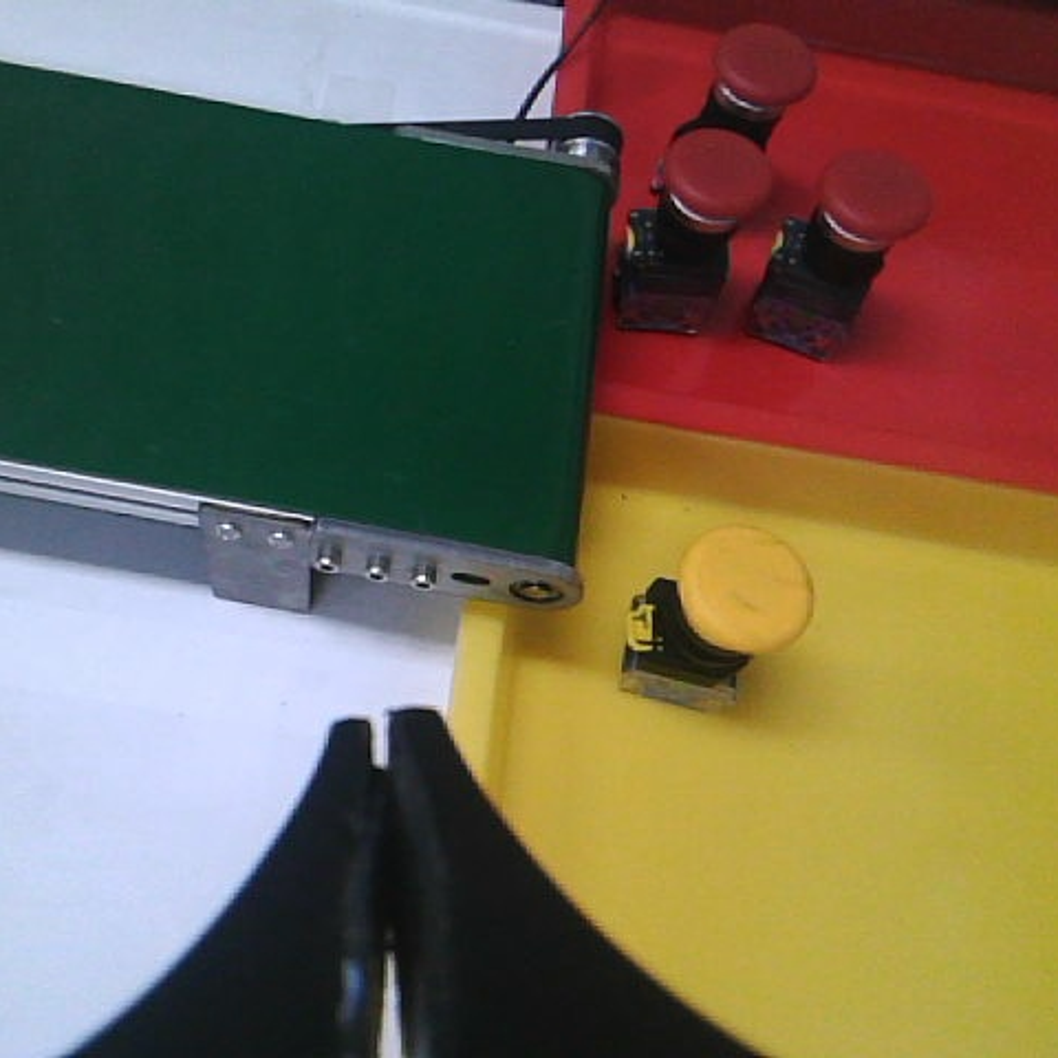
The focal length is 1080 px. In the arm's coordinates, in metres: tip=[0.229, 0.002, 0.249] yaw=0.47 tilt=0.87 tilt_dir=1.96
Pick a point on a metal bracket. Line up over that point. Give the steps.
Metal bracket: at (258, 549)
Going straight down, the gripper lands at: (336, 998)
Gap right in the image: about -0.026 m
Gap up in the image: about 0.119 m
Image right, in the arm's axes = (cos(yaw), sin(yaw)) = (cos(0.47), sin(0.47)) = (0.892, 0.453)
Image up, in the arm's axes = (-sin(yaw), cos(yaw)) = (-0.453, 0.892)
Move = gap right * image right + gap up * image up = -0.026 * (0.892, 0.453) + 0.119 * (-0.453, 0.892) = (-0.077, 0.094) m
Goal = tip + move = (0.229, 0.002) + (-0.077, 0.094) = (0.152, 0.096) m
Distance to move = sqrt((-0.077)^2 + 0.094^2) = 0.122 m
Lined up to begin with (within 0.02 m)? 0.122 >= 0.02, so no
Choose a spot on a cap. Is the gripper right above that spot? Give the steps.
Cap: at (743, 583)
Going straight down, the gripper lands at: (336, 998)
Gap right in the image: about 0.110 m
Gap up in the image: about 0.097 m
Image right, in the arm's axes = (cos(yaw), sin(yaw)) = (cos(0.47), sin(0.47)) = (0.892, 0.453)
Image up, in the arm's axes = (-sin(yaw), cos(yaw)) = (-0.453, 0.892)
Move = gap right * image right + gap up * image up = 0.110 * (0.892, 0.453) + 0.097 * (-0.453, 0.892) = (0.054, 0.136) m
Goal = tip + move = (0.229, 0.002) + (0.054, 0.136) = (0.283, 0.138) m
Distance to move = sqrt(0.054^2 + 0.136^2) = 0.146 m
Lined up (within 0.02 m)? 0.146 >= 0.02, so no
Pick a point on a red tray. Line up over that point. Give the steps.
Red tray: at (964, 369)
Going straight down, the gripper lands at: (336, 998)
Gap right in the image: about 0.247 m
Gap up in the image: about 0.224 m
Image right, in the arm's axes = (cos(yaw), sin(yaw)) = (cos(0.47), sin(0.47)) = (0.892, 0.453)
Image up, in the arm's axes = (-sin(yaw), cos(yaw)) = (-0.453, 0.892)
Move = gap right * image right + gap up * image up = 0.247 * (0.892, 0.453) + 0.224 * (-0.453, 0.892) = (0.119, 0.312) m
Goal = tip + move = (0.229, 0.002) + (0.119, 0.312) = (0.348, 0.314) m
Distance to move = sqrt(0.119^2 + 0.312^2) = 0.334 m
Lined up to begin with (within 0.02 m)? 0.334 >= 0.02, so no
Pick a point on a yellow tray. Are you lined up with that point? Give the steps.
Yellow tray: at (840, 860)
Going straight down, the gripper lands at: (336, 998)
Gap right in the image: about 0.157 m
Gap up in the image: about 0.038 m
Image right, in the arm's axes = (cos(yaw), sin(yaw)) = (cos(0.47), sin(0.47)) = (0.892, 0.453)
Image up, in the arm's axes = (-sin(yaw), cos(yaw)) = (-0.453, 0.892)
Move = gap right * image right + gap up * image up = 0.157 * (0.892, 0.453) + 0.038 * (-0.453, 0.892) = (0.123, 0.105) m
Goal = tip + move = (0.229, 0.002) + (0.123, 0.105) = (0.352, 0.107) m
Distance to move = sqrt(0.123^2 + 0.105^2) = 0.162 m
Lined up (within 0.02 m)? 0.162 >= 0.02, so no
